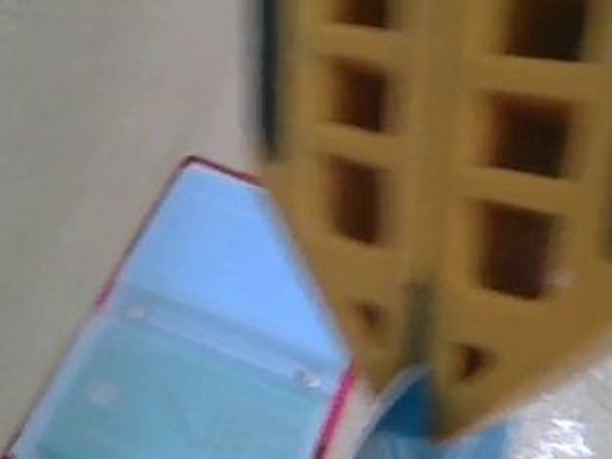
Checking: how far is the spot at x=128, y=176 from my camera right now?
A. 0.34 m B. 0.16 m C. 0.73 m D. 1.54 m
A
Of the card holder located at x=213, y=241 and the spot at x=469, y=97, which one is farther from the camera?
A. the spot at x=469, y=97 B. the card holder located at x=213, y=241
B
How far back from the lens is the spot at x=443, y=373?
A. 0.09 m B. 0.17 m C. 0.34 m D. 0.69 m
A
